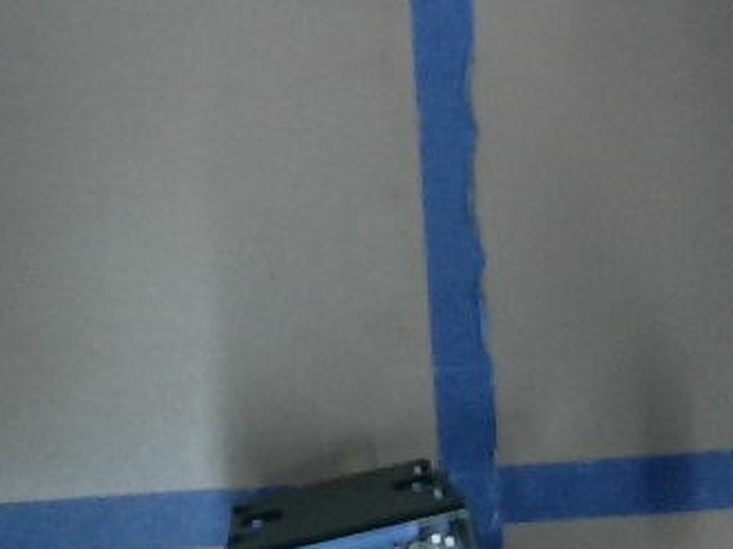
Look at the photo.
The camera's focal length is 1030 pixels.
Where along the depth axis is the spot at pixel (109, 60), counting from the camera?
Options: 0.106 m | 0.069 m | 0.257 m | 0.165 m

0.165 m

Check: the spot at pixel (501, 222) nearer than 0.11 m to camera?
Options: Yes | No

No

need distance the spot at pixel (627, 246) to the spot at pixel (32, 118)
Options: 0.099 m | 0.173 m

0.099 m

